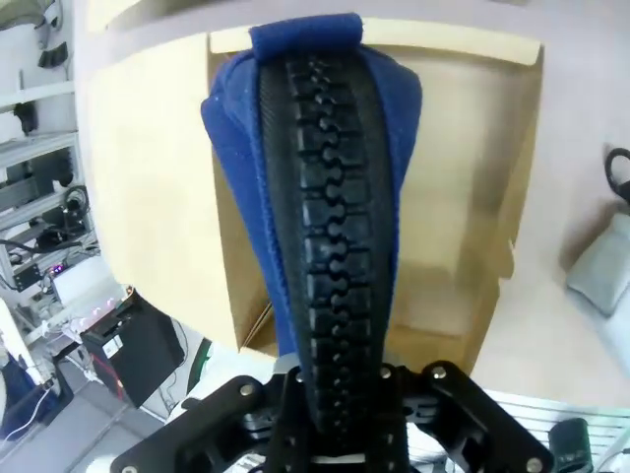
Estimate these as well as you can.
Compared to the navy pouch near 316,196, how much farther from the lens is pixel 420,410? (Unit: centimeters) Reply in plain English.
The gap is 3.2 centimetres.
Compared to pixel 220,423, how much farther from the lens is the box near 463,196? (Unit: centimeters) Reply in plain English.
The gap is 15.7 centimetres.
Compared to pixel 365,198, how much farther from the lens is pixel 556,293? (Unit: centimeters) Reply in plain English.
The gap is 17.6 centimetres.
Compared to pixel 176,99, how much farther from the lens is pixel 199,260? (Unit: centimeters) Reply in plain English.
The gap is 5.3 centimetres.
